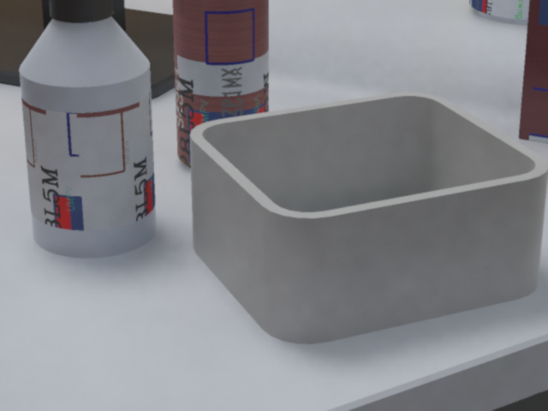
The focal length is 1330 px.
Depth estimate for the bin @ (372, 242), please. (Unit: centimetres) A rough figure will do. 57 centimeters.
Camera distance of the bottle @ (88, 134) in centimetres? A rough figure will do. 63 centimeters.
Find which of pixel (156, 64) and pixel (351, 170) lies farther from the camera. Pixel (156, 64).
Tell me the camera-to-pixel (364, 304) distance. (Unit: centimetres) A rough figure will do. 58 centimeters.
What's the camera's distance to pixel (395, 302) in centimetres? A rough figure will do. 59 centimeters.
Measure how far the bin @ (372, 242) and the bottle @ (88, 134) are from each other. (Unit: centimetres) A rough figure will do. 15 centimeters.
